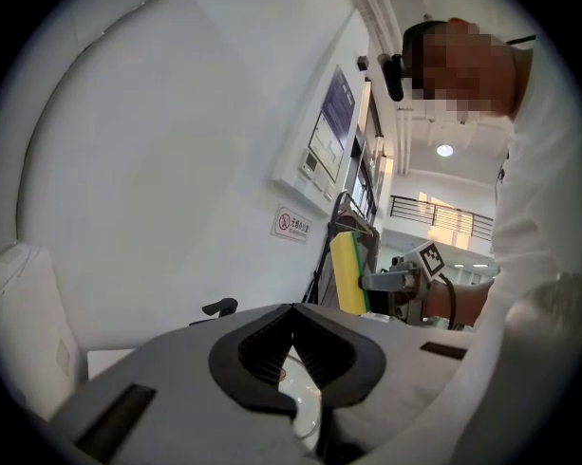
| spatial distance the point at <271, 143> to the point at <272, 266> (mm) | 457 |
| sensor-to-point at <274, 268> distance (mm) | 586 |
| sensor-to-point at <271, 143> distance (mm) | 428 |
